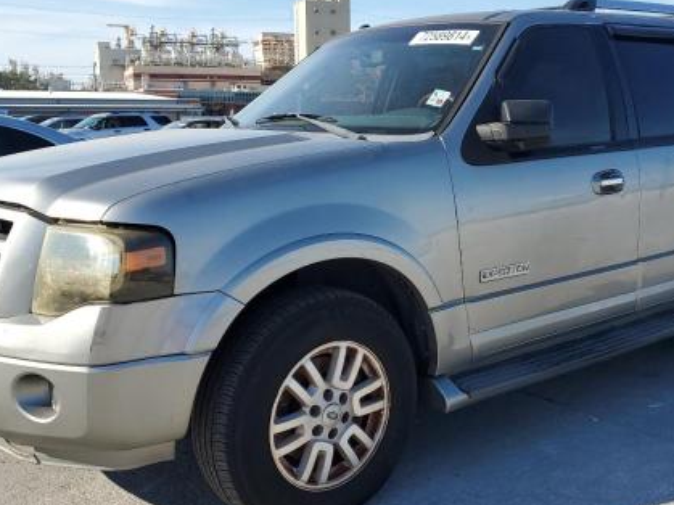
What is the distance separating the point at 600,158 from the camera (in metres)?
3.87

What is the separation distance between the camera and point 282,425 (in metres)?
2.92

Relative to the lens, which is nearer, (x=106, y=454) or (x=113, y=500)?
(x=106, y=454)

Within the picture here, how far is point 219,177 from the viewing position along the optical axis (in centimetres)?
285

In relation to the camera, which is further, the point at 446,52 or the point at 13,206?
the point at 446,52

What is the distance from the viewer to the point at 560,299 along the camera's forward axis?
12.3ft

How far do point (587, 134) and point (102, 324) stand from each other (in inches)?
96.5

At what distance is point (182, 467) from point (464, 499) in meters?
1.23

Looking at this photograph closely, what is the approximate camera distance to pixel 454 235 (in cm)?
329

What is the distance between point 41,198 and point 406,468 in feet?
6.11

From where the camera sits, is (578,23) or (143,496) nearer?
(143,496)

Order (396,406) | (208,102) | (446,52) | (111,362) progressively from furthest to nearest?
(208,102) → (446,52) → (396,406) → (111,362)

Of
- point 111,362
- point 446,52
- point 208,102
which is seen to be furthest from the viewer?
point 208,102

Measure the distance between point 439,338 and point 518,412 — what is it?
3.63 feet

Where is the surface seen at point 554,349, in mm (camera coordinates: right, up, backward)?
(1013, -454, -3822)

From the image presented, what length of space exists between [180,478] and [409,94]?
1944 mm

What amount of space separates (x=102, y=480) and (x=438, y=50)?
241 cm

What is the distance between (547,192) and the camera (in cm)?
360

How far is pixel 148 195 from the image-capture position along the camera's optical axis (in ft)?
8.85

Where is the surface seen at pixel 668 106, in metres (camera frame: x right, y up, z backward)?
(1.76, 0.77, -4.33)

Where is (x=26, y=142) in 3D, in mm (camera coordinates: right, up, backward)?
(-2670, 949, -7292)

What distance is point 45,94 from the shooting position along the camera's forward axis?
64891 millimetres

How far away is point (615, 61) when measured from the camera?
4125mm
